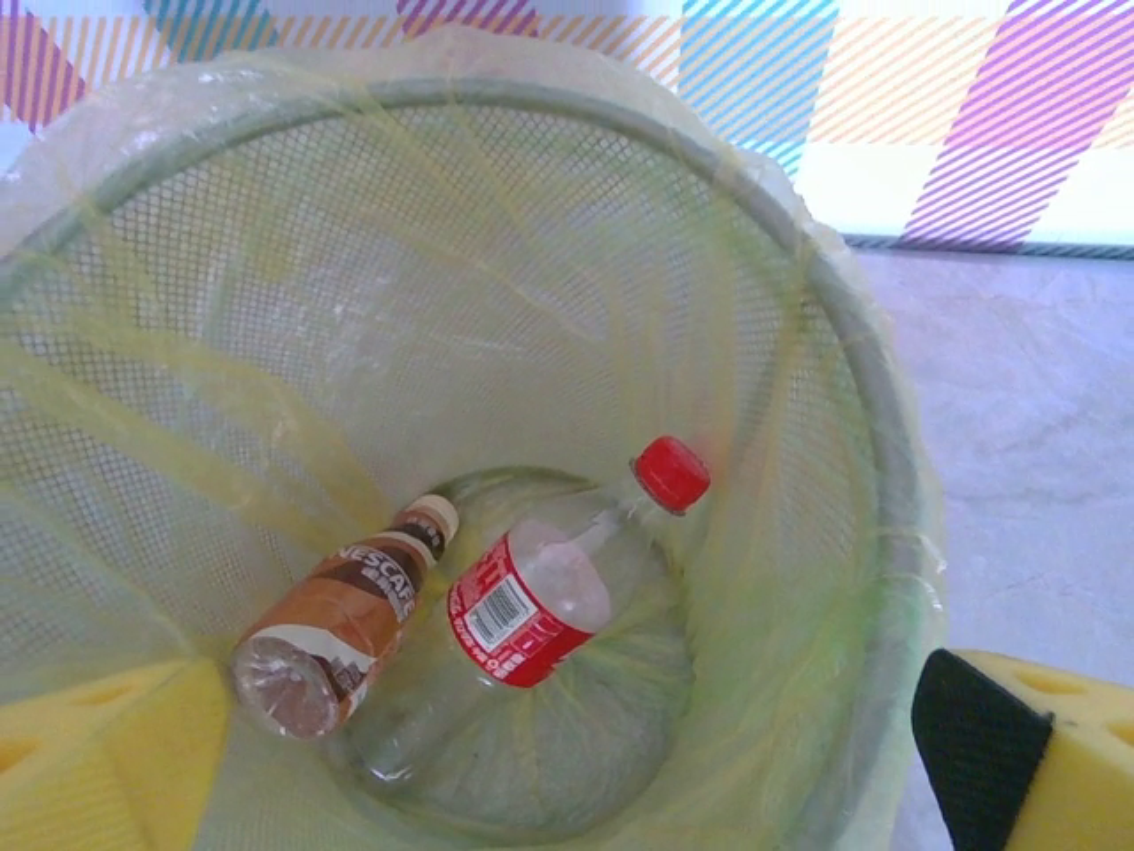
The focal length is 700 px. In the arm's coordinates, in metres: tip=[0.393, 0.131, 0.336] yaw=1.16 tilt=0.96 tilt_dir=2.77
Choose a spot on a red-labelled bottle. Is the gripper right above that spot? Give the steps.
Red-labelled bottle: at (532, 603)
Spot straight below the gripper: (606, 780)
Gap right in the image: about -0.026 m
Gap up in the image: about 0.063 m
Image right, in the arm's axes = (cos(yaw), sin(yaw)) = (cos(1.16), sin(1.16)) = (0.399, 0.917)
Image up, in the arm's axes = (-sin(yaw), cos(yaw)) = (-0.917, 0.399)
Move = gap right * image right + gap up * image up = -0.026 * (0.399, 0.917) + 0.063 * (-0.917, 0.399) = (-0.068, 0.001) m
New position = tip + move = (0.393, 0.131) + (-0.068, 0.001) = (0.325, 0.132) m
Distance to move = sqrt((-0.068)^2 + 0.001^2) = 0.068 m
Lined up (within 0.02 m)? 0.068 >= 0.02, so no
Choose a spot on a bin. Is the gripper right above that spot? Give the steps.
Bin: at (355, 266)
Spot straight below the gripper: (606, 780)
Gap right in the image: about -0.090 m
Gap up in the image: about 0.178 m
Image right, in the arm's axes = (cos(yaw), sin(yaw)) = (cos(1.16), sin(1.16)) = (0.399, 0.917)
Image up, in the arm's axes = (-sin(yaw), cos(yaw)) = (-0.917, 0.399)
Move = gap right * image right + gap up * image up = -0.090 * (0.399, 0.917) + 0.178 * (-0.917, 0.399) = (-0.199, -0.012) m
New position = tip + move = (0.393, 0.131) + (-0.199, -0.012) = (0.194, 0.119) m
Distance to move = sqrt((-0.199)^2 + (-0.012)^2) = 0.199 m
Lined up (within 0.02 m)? 0.199 >= 0.02, so no
